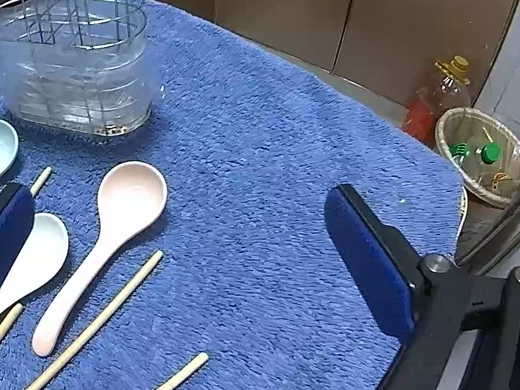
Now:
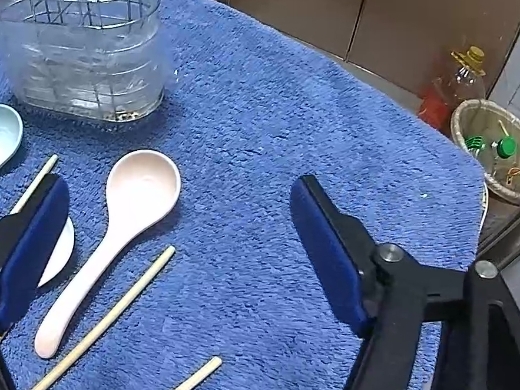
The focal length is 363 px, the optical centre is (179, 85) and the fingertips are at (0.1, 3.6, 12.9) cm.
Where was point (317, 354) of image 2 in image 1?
[299, 350]
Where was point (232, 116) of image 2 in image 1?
[216, 129]
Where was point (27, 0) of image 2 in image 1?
[21, 20]
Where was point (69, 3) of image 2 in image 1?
[61, 24]
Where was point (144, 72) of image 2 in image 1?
[132, 88]
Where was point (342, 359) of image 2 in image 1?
[323, 355]
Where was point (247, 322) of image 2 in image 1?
[232, 320]
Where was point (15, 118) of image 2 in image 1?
[10, 132]
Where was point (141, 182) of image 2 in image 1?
[130, 191]
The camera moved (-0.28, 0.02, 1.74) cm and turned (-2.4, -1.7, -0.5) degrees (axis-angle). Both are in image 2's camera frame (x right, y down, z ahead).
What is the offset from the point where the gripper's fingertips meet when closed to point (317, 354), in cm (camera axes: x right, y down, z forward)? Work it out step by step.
Match in image 1: (299, 350)
Lens distortion: too large to triangulate
Depth by eye ≈ 15.0 cm
Right of the camera ≈ 7.7 cm
Down from the camera ≈ 15.0 cm
Offset = (right, down, depth) - fingertips = (7.7, 15.0, 15.0) - (0.1, 3.6, 12.9) = (7.6, 11.4, 2.1) cm
Is that point where the fingertips would close? no
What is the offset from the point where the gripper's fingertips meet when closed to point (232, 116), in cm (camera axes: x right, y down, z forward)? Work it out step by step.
Match in image 1: (216, 129)
Lens distortion: small
Corrected for the turn = (216, 129) rotated by (2.4, 1.7, 0.5) degrees = (226, 114)
Disparity in x = 226 - 232 = -6 px, too small to triangulate
Depth by eye ≈ 30.0 cm
Right of the camera = (x - centre x) · depth / focal length = (232 - 179) · 30.0 / 363 = 4.4 cm
Down from the camera = (y - centre y) · depth / focal length = (116 - 85) · 30.0 / 363 = 2.6 cm
Offset = (right, down, depth) - fingertips = (4.4, 2.6, 30.0) - (0.1, 3.6, 12.9) = (4.3, -1.0, 17.1) cm
Is that point where the fingertips would close? no
